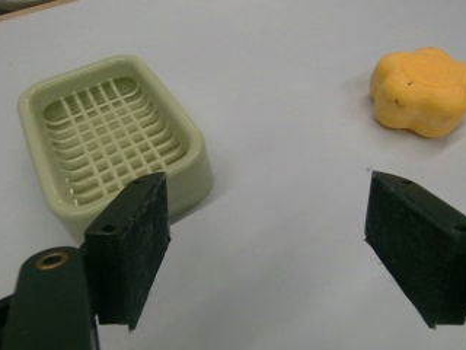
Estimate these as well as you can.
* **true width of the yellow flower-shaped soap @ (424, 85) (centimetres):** 6
